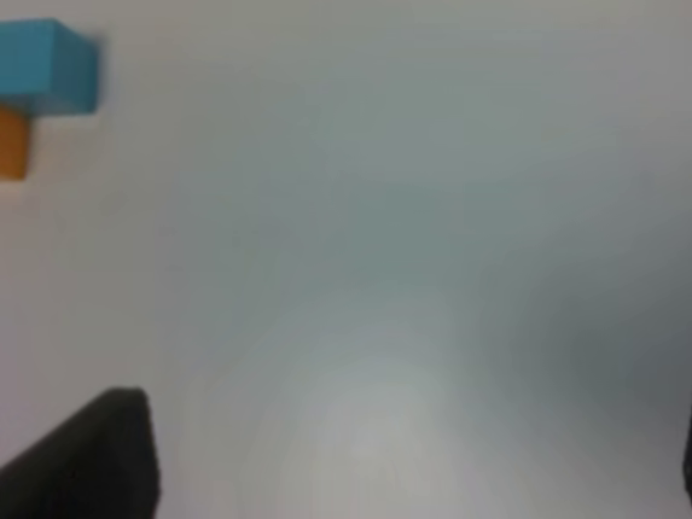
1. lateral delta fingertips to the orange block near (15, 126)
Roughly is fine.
Left 179 mm
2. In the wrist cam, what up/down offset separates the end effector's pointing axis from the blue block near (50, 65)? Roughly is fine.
Up 12 mm
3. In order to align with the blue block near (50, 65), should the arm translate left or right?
Left
